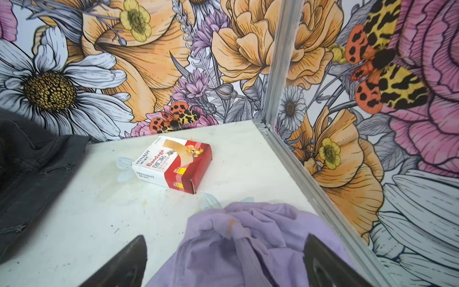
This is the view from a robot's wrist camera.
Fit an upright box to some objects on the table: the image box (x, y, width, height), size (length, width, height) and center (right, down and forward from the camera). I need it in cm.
1. bandage box: [132, 136, 80, 58]; [13.5, 10.0, 4.5]; [-11.5, 4.5, 34.7] cm

